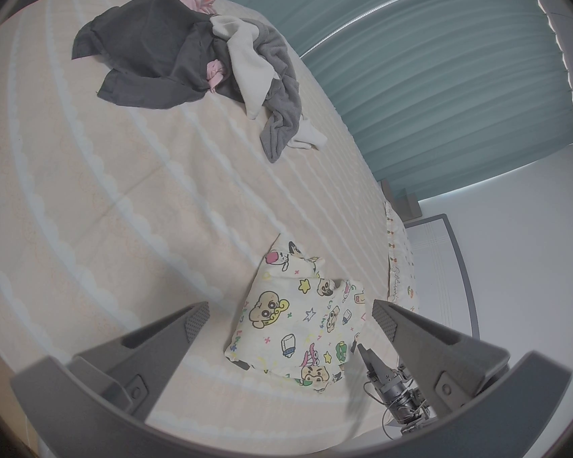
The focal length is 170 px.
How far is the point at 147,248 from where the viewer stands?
15.1 centimetres

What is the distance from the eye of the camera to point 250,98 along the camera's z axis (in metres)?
0.277

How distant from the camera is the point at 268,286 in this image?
0.216 meters

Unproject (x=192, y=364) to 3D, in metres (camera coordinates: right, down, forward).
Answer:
(-0.101, 0.147, 0.148)

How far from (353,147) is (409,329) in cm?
109.8

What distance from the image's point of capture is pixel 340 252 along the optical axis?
0.452 meters

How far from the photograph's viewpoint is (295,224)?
0.341 meters

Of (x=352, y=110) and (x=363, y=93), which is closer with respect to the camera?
(x=363, y=93)

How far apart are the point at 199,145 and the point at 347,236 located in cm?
45.2

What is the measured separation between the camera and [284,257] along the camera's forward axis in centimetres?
25.3

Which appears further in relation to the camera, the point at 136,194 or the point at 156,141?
the point at 156,141

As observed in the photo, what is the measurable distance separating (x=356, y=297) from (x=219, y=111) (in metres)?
0.475

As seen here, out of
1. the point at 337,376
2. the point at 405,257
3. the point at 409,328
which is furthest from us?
the point at 405,257

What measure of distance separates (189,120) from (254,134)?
0.135m

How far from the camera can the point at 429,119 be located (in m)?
0.942

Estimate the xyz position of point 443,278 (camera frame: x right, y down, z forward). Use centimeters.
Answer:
(103.1, 34.2, 88.9)

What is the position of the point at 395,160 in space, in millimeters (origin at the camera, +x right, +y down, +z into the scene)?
(958, -590, 1306)

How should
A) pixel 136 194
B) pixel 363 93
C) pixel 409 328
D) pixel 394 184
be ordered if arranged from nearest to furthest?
pixel 409 328 < pixel 136 194 < pixel 363 93 < pixel 394 184

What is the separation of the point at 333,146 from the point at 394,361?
106.0cm

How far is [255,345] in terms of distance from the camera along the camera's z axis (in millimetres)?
173

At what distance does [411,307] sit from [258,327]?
914 mm

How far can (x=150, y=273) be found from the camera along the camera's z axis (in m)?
0.148

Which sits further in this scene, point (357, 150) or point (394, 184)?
point (394, 184)
